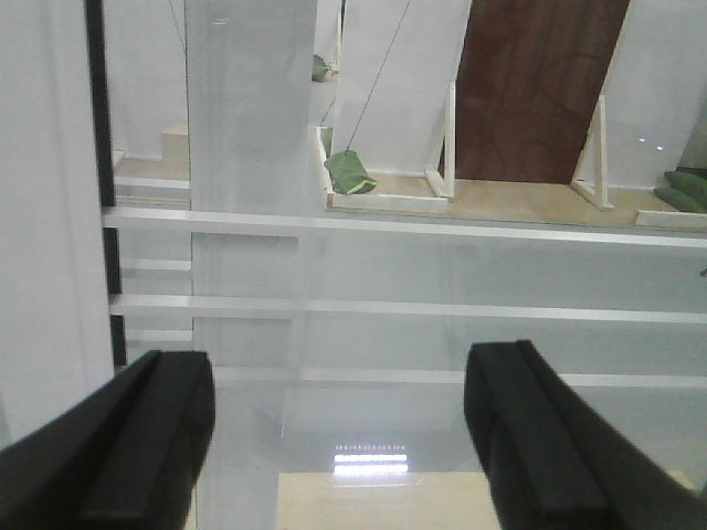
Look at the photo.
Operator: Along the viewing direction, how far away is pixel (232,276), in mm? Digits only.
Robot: 381
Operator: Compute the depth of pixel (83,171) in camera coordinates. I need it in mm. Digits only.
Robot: 362
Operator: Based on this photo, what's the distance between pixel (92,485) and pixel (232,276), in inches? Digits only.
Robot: 12.0
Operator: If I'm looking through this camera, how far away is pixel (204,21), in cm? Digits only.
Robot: 33.3
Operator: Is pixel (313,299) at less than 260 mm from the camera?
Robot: no
